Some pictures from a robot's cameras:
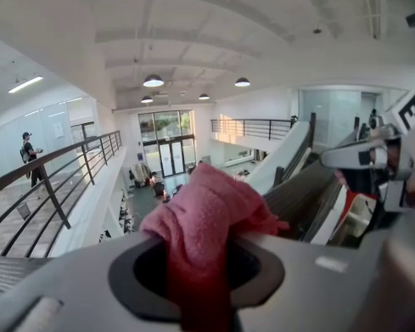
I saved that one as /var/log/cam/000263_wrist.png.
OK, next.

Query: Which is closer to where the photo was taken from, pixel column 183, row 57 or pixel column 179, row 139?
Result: pixel column 183, row 57
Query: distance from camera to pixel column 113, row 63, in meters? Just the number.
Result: 2.81
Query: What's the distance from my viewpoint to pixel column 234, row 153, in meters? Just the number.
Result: 10.38
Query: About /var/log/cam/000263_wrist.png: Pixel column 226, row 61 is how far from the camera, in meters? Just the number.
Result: 4.42
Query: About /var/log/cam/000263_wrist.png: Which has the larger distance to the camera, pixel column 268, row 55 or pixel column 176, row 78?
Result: pixel column 176, row 78
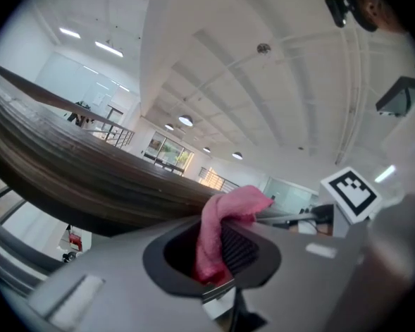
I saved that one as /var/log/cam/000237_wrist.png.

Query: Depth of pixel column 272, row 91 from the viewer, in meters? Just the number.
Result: 2.28
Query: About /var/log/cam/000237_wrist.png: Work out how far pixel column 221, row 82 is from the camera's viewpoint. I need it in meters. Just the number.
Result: 2.88
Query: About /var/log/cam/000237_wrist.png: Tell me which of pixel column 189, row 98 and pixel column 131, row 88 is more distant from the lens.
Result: pixel column 189, row 98
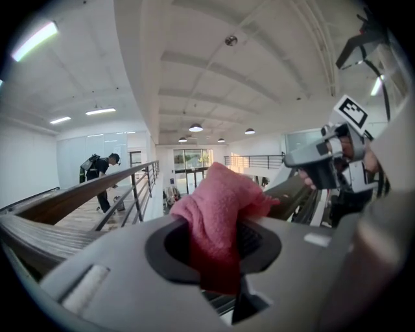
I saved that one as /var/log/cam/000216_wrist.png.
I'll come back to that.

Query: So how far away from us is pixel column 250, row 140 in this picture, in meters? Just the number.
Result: 6.52
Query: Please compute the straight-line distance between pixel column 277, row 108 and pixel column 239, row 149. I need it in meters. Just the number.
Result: 4.06
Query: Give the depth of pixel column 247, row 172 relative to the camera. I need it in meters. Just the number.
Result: 6.69
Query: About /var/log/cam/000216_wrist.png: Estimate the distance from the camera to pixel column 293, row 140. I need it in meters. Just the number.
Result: 4.86
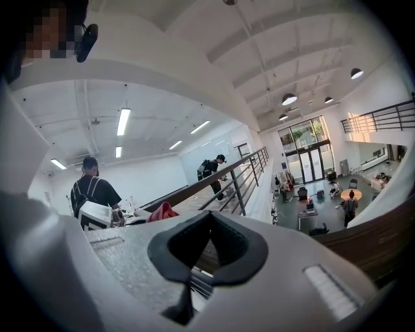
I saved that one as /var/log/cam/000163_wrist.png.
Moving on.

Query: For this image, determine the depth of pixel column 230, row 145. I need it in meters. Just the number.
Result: 4.73
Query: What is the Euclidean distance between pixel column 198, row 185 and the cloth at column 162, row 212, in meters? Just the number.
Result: 0.71
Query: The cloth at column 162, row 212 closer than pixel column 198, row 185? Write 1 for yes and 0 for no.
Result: 1
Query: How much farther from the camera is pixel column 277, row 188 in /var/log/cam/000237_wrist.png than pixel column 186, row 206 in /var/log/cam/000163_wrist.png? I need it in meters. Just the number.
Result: 2.51
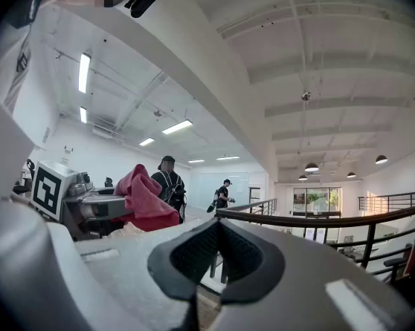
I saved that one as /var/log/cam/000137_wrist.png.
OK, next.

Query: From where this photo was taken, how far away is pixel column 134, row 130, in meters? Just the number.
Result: 5.00
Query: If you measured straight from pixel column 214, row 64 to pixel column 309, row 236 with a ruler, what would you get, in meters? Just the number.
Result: 9.62
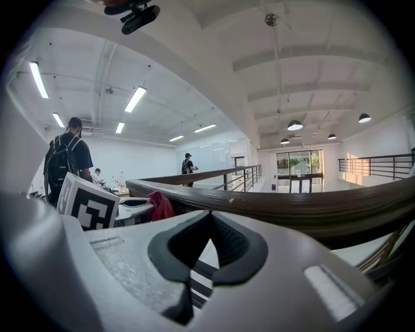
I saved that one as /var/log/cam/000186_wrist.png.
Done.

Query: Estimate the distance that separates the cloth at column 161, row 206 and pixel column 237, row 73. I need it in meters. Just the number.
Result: 3.46
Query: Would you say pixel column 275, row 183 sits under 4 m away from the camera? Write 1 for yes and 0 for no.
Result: 0
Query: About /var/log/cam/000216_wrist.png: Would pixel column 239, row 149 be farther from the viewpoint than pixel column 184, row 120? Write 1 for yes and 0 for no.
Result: 1
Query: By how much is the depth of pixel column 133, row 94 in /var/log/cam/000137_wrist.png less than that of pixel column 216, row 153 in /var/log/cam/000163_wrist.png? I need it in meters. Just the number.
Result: 2.66
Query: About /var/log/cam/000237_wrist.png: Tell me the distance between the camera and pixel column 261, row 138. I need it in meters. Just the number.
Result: 5.17
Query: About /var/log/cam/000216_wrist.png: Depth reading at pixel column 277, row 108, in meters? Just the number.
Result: 4.11
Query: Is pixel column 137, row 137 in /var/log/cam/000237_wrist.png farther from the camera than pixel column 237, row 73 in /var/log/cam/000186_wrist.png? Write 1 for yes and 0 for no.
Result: 1
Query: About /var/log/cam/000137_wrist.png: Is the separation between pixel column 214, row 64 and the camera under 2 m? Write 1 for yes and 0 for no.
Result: 1
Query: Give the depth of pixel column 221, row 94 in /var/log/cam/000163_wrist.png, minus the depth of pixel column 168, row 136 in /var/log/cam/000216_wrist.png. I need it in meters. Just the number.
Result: -4.92
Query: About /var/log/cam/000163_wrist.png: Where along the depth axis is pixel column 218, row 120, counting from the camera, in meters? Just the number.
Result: 4.86
